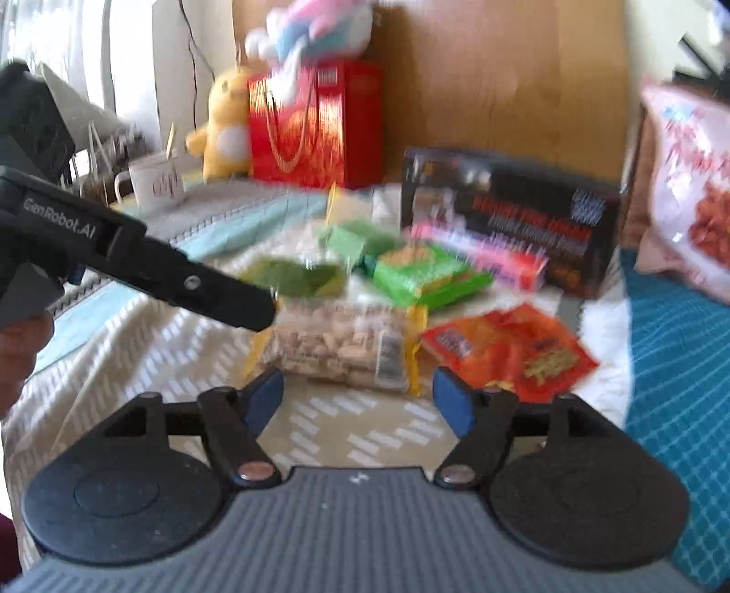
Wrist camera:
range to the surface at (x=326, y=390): 163 mm
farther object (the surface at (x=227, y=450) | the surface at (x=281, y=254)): the surface at (x=281, y=254)
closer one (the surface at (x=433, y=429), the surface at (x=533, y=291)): the surface at (x=433, y=429)
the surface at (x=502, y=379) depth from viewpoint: 152 mm
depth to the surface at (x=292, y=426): 147 mm
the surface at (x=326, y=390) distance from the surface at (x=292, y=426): 26 mm
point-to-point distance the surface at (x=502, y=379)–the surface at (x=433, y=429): 43 mm
